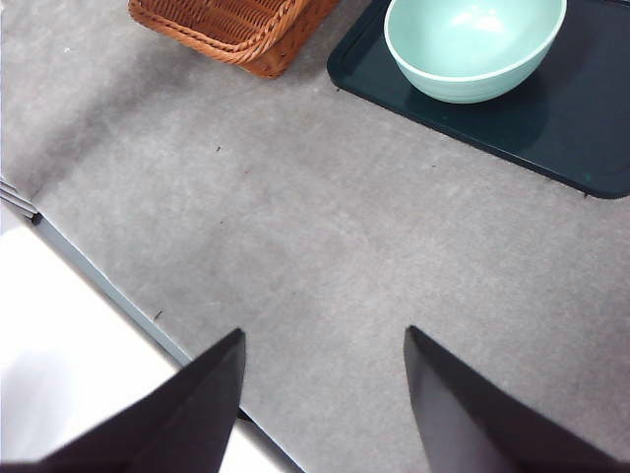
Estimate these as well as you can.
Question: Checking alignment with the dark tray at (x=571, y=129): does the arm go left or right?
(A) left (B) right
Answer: (B) right

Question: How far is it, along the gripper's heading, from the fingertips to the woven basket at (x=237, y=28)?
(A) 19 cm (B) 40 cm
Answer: (B) 40 cm

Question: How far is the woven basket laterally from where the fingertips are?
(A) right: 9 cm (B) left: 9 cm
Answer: (B) left: 9 cm

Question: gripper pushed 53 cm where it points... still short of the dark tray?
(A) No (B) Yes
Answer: (A) No

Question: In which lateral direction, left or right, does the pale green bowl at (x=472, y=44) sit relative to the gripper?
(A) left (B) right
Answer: (B) right

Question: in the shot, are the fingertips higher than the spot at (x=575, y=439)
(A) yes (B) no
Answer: (A) yes

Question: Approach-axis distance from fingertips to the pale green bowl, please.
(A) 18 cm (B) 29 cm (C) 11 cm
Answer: (B) 29 cm

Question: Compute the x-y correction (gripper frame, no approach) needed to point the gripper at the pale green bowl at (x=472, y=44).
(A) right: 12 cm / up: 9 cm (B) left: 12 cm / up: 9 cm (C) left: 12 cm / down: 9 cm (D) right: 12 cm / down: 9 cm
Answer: (A) right: 12 cm / up: 9 cm

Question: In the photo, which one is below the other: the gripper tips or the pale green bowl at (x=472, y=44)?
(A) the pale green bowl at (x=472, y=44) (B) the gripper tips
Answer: (B) the gripper tips

